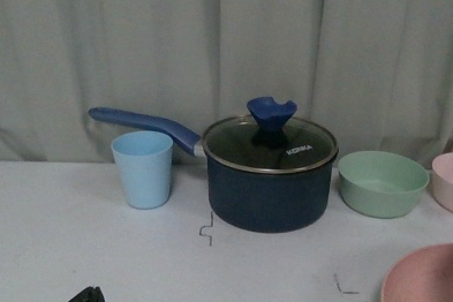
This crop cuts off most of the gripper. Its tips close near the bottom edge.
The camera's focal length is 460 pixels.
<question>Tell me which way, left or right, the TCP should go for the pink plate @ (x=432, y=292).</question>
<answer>right</answer>
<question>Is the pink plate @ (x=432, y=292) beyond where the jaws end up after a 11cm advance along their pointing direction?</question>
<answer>yes</answer>
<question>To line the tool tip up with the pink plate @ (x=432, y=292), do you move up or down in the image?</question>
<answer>down</answer>
